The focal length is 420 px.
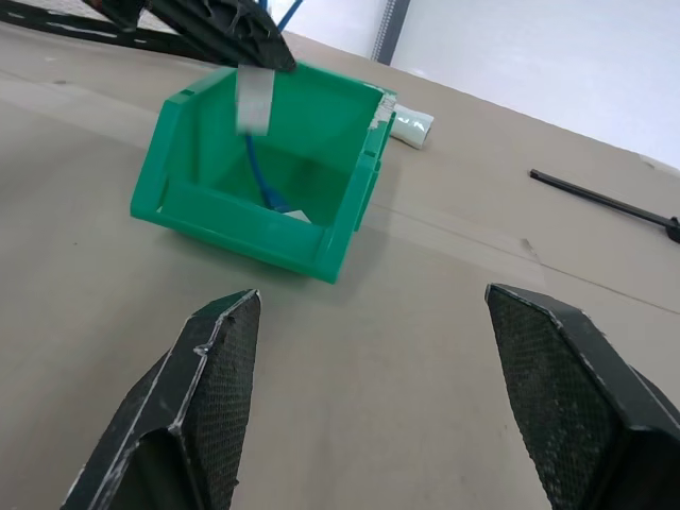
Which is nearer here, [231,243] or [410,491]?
[410,491]

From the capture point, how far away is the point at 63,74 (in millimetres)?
392

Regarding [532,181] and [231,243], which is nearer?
[231,243]

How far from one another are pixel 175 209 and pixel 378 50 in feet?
2.526

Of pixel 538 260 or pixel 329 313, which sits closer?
pixel 329 313

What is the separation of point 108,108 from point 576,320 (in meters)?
0.402

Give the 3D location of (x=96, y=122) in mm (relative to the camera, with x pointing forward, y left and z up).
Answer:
(340, 195, 109)

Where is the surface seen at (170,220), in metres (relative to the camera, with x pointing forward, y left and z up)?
(0.226, 0.088, 0.019)

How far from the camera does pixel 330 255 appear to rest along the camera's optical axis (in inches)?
8.91

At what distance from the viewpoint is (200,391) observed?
6.4 centimetres

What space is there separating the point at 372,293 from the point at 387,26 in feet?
2.480

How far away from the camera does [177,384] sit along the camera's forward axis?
63 millimetres

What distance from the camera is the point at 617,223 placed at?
0.455 metres

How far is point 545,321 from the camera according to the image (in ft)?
0.249

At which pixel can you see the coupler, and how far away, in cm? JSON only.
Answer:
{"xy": [253, 98], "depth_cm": 25.5}

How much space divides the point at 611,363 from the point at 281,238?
184mm

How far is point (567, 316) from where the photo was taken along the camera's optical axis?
7.4cm

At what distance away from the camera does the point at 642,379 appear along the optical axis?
6.2 cm
